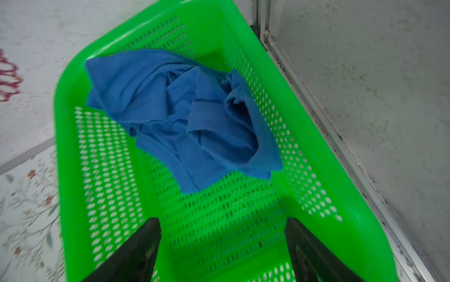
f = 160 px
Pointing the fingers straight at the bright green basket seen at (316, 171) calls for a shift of 8 centimeters right and 0 centimeters up.
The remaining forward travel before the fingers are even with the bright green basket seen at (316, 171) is 5 centimeters.
